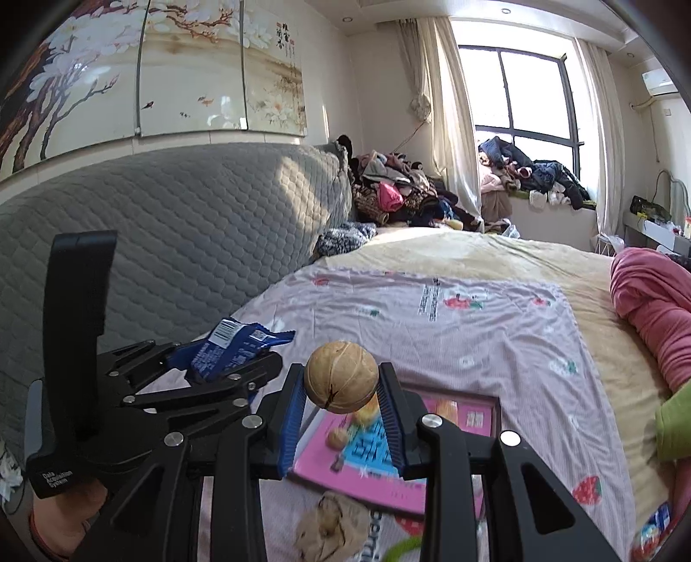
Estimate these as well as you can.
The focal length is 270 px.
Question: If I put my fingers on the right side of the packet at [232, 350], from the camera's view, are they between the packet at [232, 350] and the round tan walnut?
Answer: Yes.

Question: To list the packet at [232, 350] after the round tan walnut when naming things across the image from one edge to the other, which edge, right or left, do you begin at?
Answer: Right.

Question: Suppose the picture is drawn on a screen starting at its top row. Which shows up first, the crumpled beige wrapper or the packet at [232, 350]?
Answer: The packet.

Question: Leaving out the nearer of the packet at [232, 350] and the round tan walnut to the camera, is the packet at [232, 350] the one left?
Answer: Yes.

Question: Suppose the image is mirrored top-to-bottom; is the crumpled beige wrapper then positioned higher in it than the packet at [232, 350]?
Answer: Yes.

